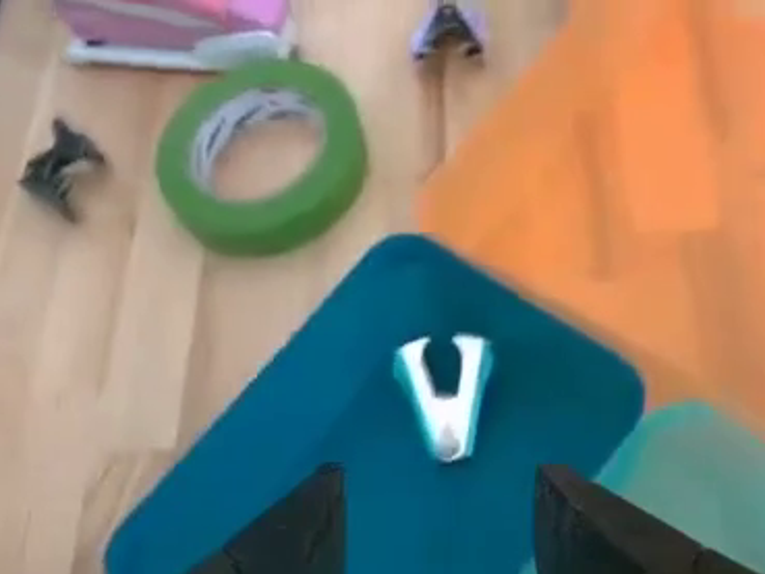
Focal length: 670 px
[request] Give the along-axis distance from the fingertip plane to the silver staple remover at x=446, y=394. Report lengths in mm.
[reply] 190
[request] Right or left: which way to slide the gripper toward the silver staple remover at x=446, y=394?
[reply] right
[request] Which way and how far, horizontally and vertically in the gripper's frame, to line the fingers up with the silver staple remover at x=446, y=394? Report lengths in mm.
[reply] right by 19 / down by 60
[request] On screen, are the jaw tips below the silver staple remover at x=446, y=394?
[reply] yes
